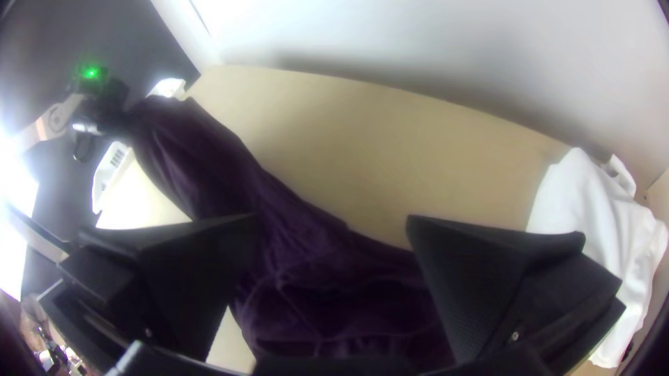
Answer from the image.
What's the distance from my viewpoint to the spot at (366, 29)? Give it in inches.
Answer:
20.9
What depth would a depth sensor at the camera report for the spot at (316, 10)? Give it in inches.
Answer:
21.8
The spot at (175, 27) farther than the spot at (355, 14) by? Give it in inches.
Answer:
22.6
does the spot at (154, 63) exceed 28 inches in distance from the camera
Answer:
Yes.
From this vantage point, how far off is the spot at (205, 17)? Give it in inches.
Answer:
33.3
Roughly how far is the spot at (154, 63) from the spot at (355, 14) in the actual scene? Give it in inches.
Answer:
56.5
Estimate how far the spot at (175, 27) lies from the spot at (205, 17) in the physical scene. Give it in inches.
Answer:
19.6
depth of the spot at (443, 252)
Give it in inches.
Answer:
2.8
